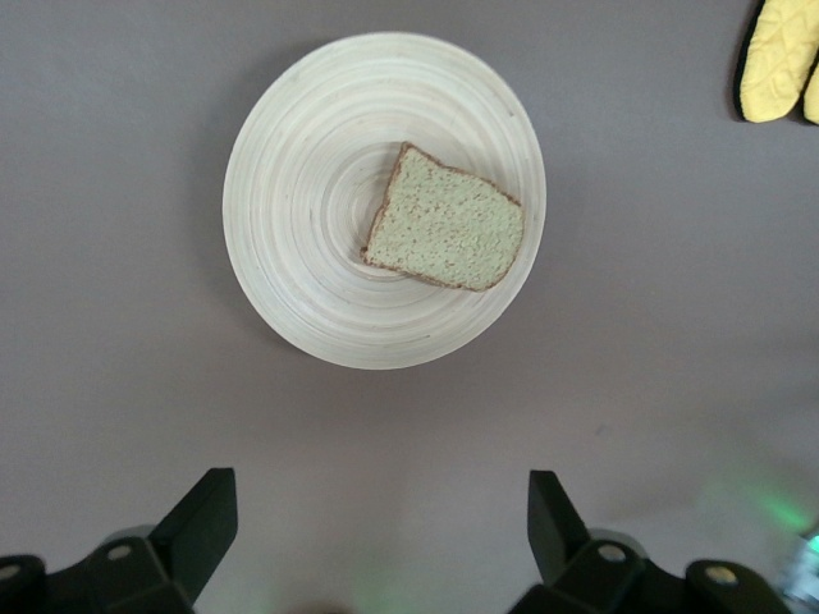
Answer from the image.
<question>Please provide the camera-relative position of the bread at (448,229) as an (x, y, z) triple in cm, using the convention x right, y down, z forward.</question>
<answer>(3.4, -8.0, 47.9)</answer>
